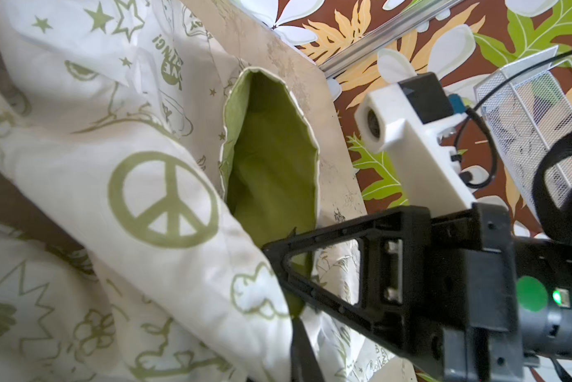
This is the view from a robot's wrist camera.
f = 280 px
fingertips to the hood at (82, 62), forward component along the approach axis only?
7 cm.

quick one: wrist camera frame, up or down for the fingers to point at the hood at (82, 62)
Up.

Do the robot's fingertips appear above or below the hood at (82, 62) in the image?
Below.

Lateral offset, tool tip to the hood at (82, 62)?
Left: 9 cm.

